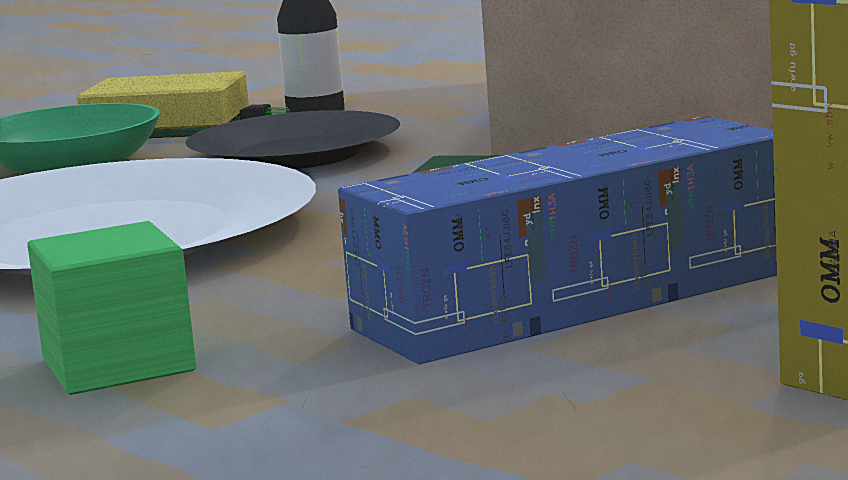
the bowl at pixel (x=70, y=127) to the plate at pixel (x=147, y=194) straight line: 0.19 m
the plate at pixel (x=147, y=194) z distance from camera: 1.13 m
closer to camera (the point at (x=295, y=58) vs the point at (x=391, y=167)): the point at (x=391, y=167)
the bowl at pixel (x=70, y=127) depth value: 1.30 m
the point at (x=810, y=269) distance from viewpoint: 0.71 m
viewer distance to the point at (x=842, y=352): 0.71 m
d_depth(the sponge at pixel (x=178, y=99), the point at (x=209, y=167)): 0.17 m
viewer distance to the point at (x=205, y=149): 1.21 m
